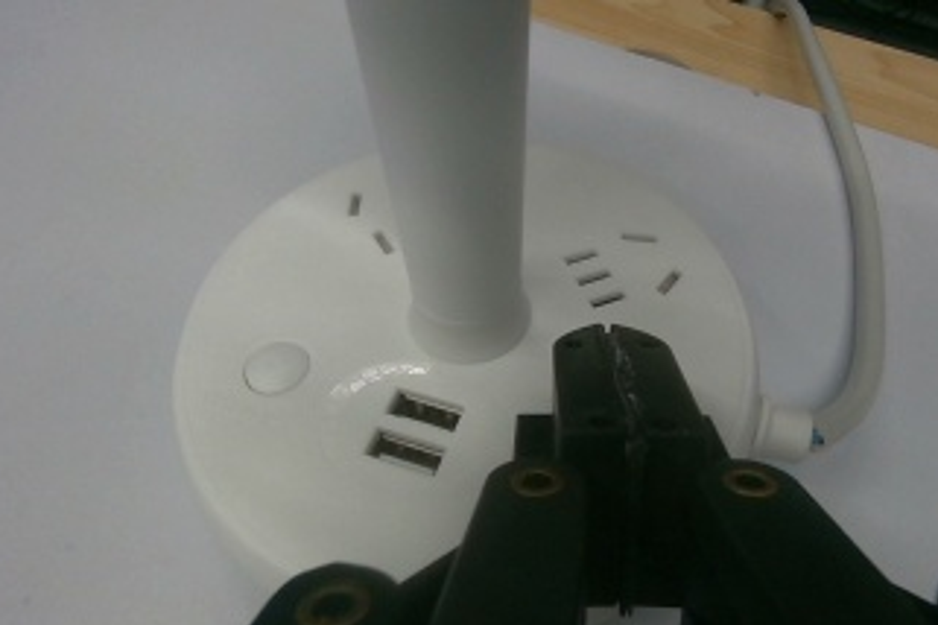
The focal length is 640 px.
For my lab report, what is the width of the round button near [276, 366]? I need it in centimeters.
1.2 centimeters
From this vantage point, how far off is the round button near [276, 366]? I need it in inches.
4.8 inches
